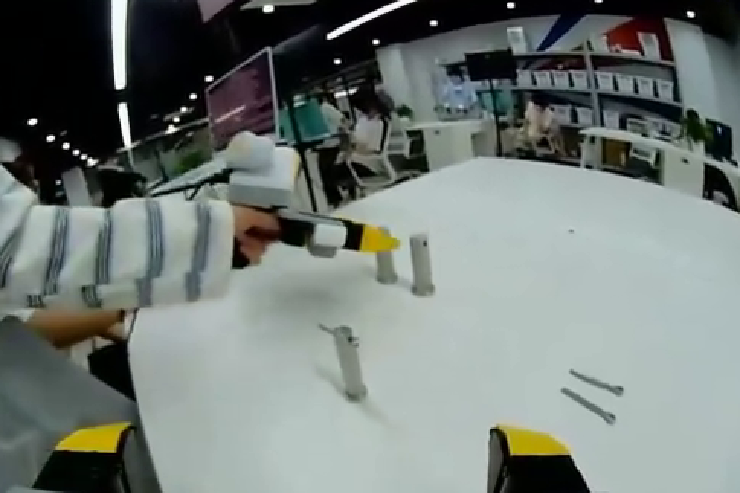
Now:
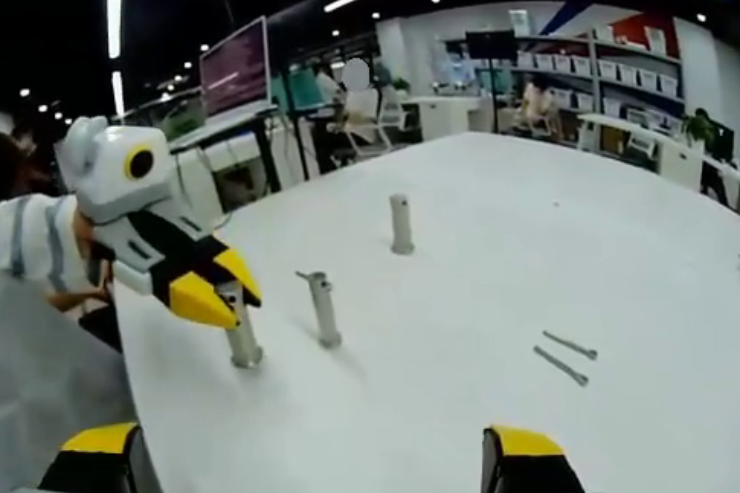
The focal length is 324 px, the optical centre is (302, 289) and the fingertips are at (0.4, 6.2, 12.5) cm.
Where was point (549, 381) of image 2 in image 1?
[577, 421]
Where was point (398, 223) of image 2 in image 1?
[419, 264]
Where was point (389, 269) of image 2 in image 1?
[410, 312]
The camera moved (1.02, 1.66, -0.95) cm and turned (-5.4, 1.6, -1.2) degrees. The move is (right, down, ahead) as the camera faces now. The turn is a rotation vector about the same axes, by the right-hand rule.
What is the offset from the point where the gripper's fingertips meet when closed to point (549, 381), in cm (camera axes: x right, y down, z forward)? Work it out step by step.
Match in image 1: (577, 421)
Lens distortion: too large to triangulate
Estimated depth ≈ 16.7 cm
Right of the camera ≈ 16.8 cm
Down from the camera ≈ 6.3 cm
From the fingertips = (right, down, depth) − fingertips = (16.8, 6.3, 16.7) − (0.4, 6.2, 12.5) = (16.4, 0.1, 4.2) cm
Between the fingers? no
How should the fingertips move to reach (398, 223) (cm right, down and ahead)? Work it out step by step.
Match in image 1: (419, 264)
Lens distortion: small
Corrected for the turn = (419, 264) rotated by (5.4, -1.6, 1.2) degrees = (411, 236)
Shift in x = 411 − 398 = 13 px
Pixels from centre = 411 − 302 = 109 px
Depth = (focal length × move right − pixels from centre × move ahead) / shift = (324 × 1.02 − 109 × (-0.95)) / 13 = (330.48 − (-103.55)) / 13 = 434.03 / 13 = 33.4 cm
Right of the camera ≈ 10.4 cm
Down from the camera ≈ -7.1 cm
From the fingertips = (right, down, depth) − fingertips = (10.4, -7.1, 33.4) − (0.4, 6.2, 12.5) = (10.0, -13.3, 20.9) cm
Between the fingers? no
